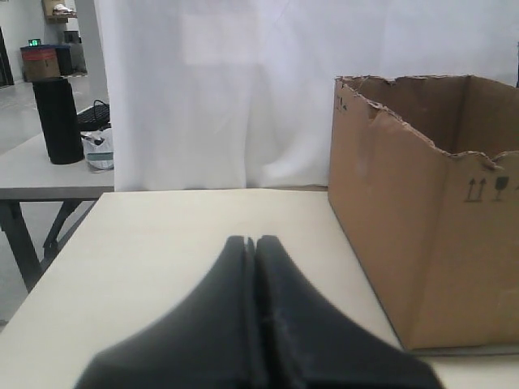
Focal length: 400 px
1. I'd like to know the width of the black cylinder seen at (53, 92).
It's about 80 mm across.
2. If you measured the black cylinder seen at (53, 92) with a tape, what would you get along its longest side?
Roughly 204 mm at its longest.
